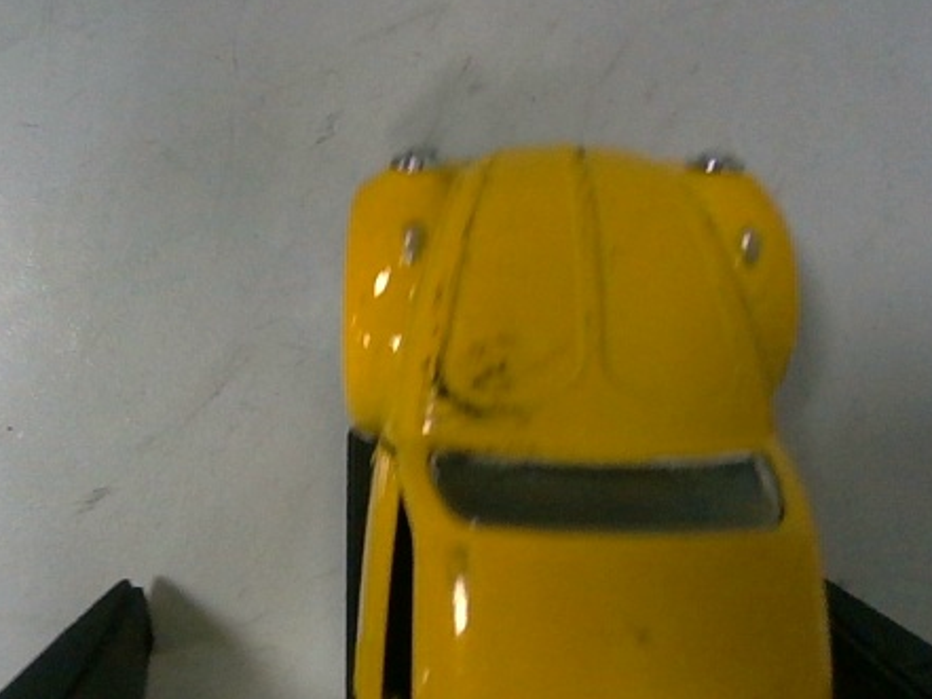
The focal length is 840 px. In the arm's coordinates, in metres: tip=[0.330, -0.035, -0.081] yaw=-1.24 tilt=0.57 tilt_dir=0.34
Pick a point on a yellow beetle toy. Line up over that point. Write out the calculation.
Yellow beetle toy: at (590, 526)
Going straight down, the gripper lands at: (413, 595)
Gap right in the picture: about 0.012 m
Gap up in the picture: about 0.011 m
Picture right, in the arm's axes = (cos(yaw), sin(yaw)) = (cos(-1.24), sin(-1.24)) = (0.325, -0.946)
Picture up, in the arm's axes = (-sin(yaw), cos(yaw)) = (0.946, 0.325)
Move = gap right * picture right + gap up * picture up = 0.012 * (0.325, -0.946) + 0.011 * (0.946, 0.325) = (0.014, -0.008) m
New position = tip + move = (0.330, -0.035) + (0.014, -0.008) = (0.344, -0.043) m
Distance to move = sqrt(0.014^2 + (-0.008)^2) = 0.016 m
Lined up already (within 0.02 m)? 0.016 < 0.02, so yes
